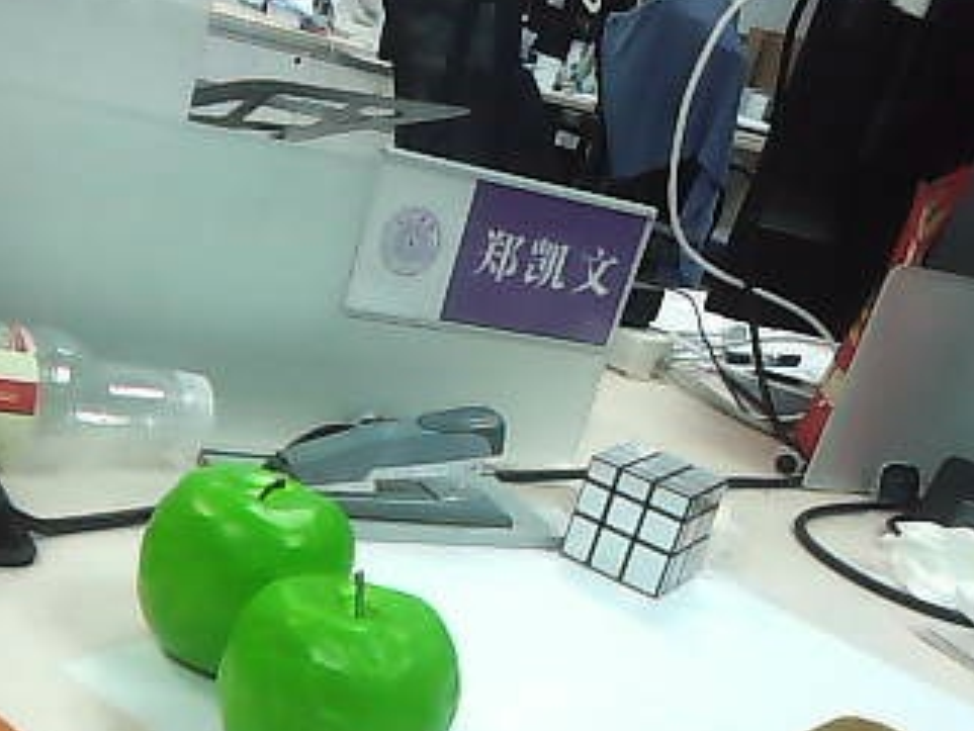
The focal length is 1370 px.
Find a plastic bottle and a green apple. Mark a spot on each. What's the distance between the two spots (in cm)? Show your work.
Plastic bottle: pixel (4, 392), depth ≈ 61.1 cm
Green apple: pixel (344, 671), depth ≈ 42.2 cm
Offset across the image ≈ 18.8 cm
Depth offset = 61.1 - 42.2 = 18.9 cm
Total distance = √(offset across the image² + depth offset²) = √(18.8² + 18.9²) = 26.7 cm
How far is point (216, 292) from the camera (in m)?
0.705
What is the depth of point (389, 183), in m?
0.715
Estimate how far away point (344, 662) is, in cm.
42.3
